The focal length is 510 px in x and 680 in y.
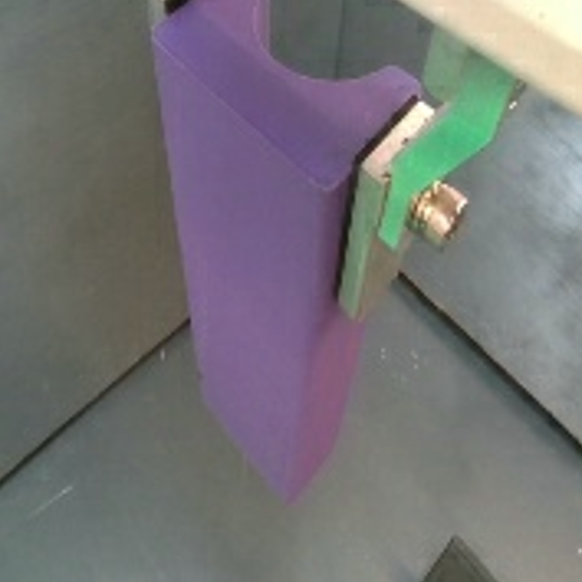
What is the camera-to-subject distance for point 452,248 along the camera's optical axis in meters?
0.405

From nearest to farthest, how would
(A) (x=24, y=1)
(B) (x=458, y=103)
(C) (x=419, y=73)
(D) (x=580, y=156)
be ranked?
1. (B) (x=458, y=103)
2. (A) (x=24, y=1)
3. (D) (x=580, y=156)
4. (C) (x=419, y=73)

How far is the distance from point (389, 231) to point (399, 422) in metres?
0.270

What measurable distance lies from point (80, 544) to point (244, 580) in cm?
10.1

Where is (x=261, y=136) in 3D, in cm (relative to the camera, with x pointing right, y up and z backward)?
(-0.7, 2.5, -11.2)

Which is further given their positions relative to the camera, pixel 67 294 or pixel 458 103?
pixel 67 294

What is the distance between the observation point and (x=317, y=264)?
0.123 m

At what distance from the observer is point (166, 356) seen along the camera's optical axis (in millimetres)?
369

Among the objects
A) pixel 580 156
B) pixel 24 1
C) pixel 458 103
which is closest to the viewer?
pixel 458 103

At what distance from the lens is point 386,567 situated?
0.318m

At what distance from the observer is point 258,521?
322mm

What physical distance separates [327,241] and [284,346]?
0.143ft

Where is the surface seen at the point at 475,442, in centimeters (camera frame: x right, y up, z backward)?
(12.7, -7.9, -36.6)

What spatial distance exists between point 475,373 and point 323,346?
0.895ft

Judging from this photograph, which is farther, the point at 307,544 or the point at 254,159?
the point at 307,544

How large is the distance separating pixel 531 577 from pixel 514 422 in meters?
0.081

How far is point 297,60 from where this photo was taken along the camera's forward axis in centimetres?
42.6

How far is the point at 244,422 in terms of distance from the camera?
219mm

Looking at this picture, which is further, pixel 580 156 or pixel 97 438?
pixel 580 156

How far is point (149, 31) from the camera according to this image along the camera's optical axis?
35.0 centimetres

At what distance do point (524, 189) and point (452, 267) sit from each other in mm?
65

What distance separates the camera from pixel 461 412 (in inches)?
14.83

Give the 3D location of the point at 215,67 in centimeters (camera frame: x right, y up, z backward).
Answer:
(-1.8, 4.0, -12.1)
